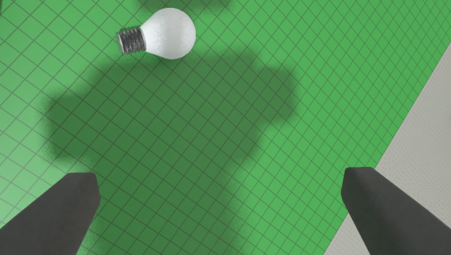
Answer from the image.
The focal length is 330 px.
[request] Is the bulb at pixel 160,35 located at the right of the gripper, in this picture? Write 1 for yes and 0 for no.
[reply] 0
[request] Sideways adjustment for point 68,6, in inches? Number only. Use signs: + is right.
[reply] -2.9
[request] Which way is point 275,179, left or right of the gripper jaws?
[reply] right
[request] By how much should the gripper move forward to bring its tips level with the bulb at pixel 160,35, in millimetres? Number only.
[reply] 89
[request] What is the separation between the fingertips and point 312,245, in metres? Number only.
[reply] 0.167
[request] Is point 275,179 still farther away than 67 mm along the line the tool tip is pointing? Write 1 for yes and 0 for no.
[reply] 1
